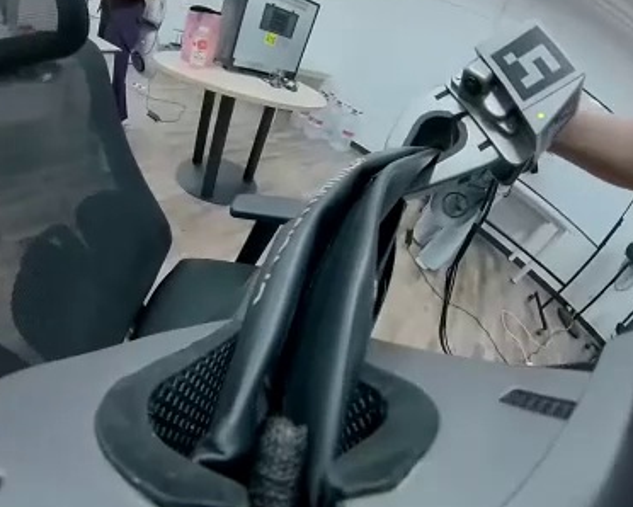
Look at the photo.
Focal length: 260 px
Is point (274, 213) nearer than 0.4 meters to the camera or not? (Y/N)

N

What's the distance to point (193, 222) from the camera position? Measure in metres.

1.30

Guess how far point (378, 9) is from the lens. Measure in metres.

2.30

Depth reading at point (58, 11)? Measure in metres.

0.14

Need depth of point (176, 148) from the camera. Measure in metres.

1.66

